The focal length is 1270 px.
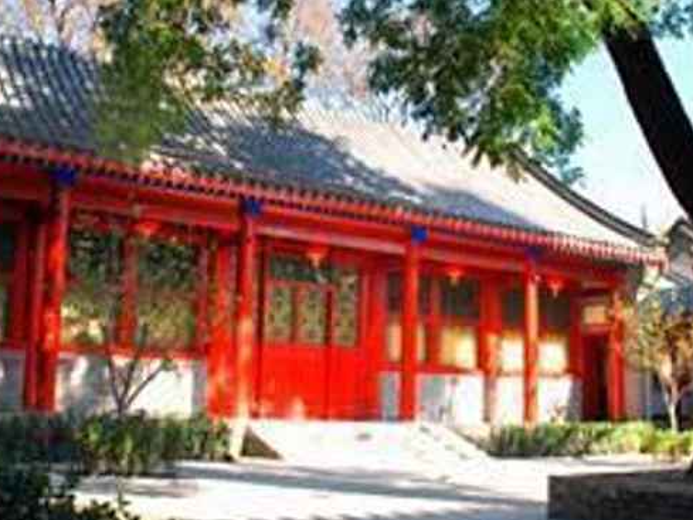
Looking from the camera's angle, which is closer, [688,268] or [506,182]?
[506,182]

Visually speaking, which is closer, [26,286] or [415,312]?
[26,286]

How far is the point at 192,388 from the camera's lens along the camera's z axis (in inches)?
686

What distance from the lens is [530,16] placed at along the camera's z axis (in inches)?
339

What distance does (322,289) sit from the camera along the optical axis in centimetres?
1942

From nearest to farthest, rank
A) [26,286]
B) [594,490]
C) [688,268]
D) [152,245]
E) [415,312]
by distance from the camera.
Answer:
1. [594,490]
2. [152,245]
3. [26,286]
4. [415,312]
5. [688,268]

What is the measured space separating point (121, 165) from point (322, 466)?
4.28 meters

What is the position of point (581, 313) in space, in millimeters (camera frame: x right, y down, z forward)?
(4353, 997, 23460)

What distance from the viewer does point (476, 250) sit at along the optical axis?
801 inches

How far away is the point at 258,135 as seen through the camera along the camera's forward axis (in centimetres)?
1882

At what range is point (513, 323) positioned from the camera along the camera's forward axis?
22.2 meters

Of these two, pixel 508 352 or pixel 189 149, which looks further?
pixel 508 352

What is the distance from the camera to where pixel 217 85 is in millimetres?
11532

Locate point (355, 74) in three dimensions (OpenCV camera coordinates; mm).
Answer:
(220, -4805, 32780)

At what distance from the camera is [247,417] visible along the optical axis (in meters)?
17.0

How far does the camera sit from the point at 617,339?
859 inches

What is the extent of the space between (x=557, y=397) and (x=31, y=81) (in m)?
11.0

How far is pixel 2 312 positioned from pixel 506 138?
862cm

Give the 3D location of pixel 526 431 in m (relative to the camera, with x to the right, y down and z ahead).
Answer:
(2.69, 2.56, 18.95)

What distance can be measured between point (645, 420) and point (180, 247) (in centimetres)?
1254

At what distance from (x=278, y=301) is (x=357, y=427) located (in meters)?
2.60

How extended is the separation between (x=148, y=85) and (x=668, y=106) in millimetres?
4367

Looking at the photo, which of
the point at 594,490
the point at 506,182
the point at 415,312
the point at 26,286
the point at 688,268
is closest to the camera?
the point at 594,490
